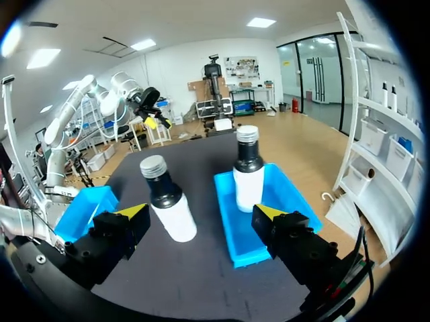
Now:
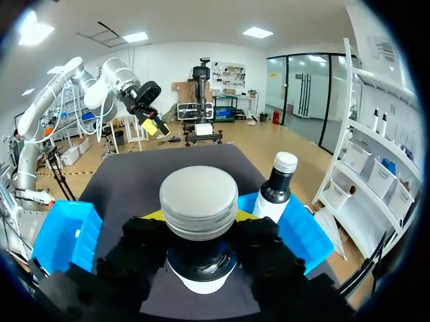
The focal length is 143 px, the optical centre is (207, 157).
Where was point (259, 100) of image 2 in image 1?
[276, 90]
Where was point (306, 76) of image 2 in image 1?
[317, 60]
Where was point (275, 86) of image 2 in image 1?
[290, 74]
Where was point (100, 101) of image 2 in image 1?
[113, 109]
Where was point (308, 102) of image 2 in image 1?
[323, 87]
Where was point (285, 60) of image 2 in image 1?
[294, 46]
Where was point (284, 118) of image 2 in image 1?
[303, 105]
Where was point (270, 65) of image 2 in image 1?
[281, 53]
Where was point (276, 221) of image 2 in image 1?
[257, 194]
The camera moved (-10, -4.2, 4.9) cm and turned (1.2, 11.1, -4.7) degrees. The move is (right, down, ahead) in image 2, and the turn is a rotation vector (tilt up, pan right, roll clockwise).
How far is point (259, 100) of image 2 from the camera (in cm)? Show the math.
Match in image 1: (276, 90)
Lens distortion: too large to triangulate
Depth by eye ≈ 439.5 cm
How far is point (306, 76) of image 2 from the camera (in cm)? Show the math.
Match in image 1: (317, 60)
Lens distortion: too large to triangulate
Depth by eye ≈ 252.7 cm
